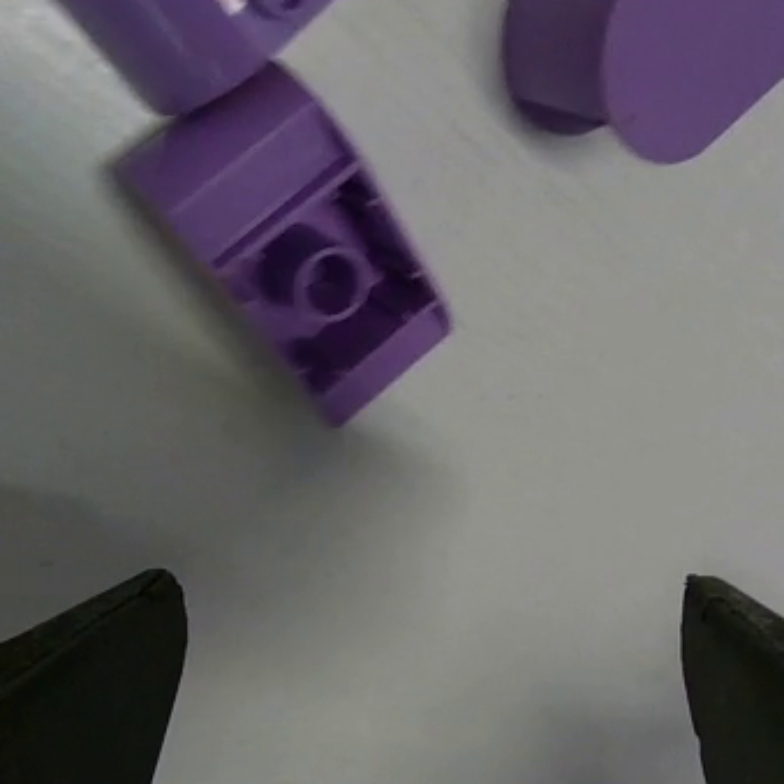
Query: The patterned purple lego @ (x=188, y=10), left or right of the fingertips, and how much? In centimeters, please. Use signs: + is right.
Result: -3.4
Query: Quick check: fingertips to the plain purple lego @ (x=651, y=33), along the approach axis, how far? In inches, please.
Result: 3.1
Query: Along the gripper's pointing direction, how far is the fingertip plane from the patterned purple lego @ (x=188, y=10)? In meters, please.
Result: 0.053
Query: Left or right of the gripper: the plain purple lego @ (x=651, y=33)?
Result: right
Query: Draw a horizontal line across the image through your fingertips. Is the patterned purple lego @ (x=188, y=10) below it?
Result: no
